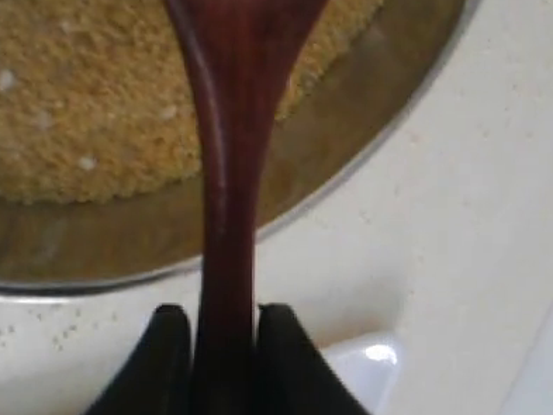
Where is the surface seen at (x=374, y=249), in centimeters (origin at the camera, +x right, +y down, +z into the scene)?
(4.2, 1.8, 30.0)

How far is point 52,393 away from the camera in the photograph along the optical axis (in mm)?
244

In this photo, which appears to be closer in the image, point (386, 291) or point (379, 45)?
point (379, 45)

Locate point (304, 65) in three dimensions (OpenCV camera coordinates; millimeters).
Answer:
(6, -32, 153)

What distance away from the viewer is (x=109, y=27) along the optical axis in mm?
128

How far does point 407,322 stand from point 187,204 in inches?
9.05

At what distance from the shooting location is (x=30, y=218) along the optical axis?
0.433 ft

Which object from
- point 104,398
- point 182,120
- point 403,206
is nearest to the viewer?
point 104,398

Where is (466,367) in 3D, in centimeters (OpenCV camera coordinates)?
(11.2, 9.5, 43.0)

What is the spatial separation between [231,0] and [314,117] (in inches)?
2.57

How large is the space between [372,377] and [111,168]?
252 mm

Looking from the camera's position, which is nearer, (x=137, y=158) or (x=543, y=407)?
(x=137, y=158)

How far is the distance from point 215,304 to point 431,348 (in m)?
0.309

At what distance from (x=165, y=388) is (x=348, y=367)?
0.881 ft

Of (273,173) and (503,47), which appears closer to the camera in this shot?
(273,173)

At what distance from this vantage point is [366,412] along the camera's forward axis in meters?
0.088

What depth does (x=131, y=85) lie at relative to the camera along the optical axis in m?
0.135

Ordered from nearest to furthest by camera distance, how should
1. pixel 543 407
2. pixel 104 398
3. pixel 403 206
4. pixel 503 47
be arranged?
1. pixel 104 398
2. pixel 503 47
3. pixel 403 206
4. pixel 543 407

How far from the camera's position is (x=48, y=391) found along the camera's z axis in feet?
0.794

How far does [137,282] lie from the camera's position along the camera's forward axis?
0.442ft

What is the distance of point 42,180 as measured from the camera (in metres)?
0.134

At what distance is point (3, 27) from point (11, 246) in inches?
1.54

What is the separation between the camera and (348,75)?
0.507ft
